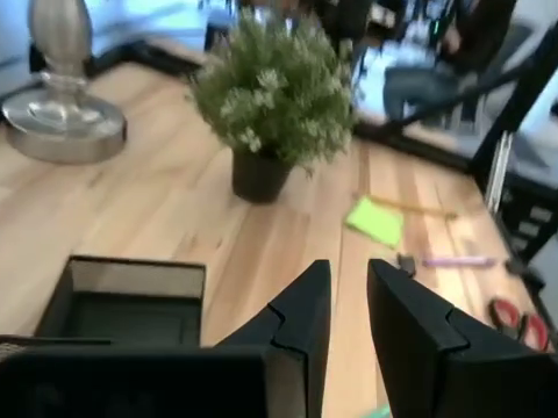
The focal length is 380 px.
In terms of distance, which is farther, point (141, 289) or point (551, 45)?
point (551, 45)

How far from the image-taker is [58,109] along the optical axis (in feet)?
1.538

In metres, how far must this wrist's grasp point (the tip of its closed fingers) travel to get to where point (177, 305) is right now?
0.261

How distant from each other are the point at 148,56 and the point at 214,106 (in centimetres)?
45.3

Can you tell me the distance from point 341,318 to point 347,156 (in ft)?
1.220

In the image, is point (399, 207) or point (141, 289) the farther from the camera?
point (399, 207)

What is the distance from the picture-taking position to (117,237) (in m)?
0.397

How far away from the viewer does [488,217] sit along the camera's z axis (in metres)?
0.641

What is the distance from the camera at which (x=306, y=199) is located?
1.766 ft

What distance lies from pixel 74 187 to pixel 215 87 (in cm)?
19.5

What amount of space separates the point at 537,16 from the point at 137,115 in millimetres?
3867

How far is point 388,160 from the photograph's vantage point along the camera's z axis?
2.351 ft

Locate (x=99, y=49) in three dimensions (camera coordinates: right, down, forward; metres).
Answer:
(-0.313, -0.281, 0.695)

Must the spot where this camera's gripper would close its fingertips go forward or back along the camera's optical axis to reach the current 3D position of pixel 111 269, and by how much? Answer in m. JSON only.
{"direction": "forward", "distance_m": 0.209}

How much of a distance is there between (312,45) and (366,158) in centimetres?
35.1

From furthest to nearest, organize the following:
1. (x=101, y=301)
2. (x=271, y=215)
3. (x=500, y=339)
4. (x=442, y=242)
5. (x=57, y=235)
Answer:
(x=442, y=242)
(x=271, y=215)
(x=57, y=235)
(x=101, y=301)
(x=500, y=339)

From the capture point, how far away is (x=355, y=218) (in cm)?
52.7

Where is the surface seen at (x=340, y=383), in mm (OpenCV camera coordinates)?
(53, 152, 321)

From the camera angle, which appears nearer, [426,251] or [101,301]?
[101,301]

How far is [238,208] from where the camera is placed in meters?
0.483

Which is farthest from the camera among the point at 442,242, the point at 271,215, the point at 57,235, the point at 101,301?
the point at 442,242

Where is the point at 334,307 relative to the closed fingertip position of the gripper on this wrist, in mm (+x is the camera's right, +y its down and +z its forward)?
(37, 83, 282)

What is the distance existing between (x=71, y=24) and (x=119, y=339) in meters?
0.333

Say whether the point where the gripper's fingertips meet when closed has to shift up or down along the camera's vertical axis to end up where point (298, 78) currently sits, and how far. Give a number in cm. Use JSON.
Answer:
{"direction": "up", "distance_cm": 15.2}

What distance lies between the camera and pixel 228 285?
381 millimetres

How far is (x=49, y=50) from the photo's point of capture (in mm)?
430

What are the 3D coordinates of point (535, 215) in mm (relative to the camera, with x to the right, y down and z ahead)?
(570, 14, 779)
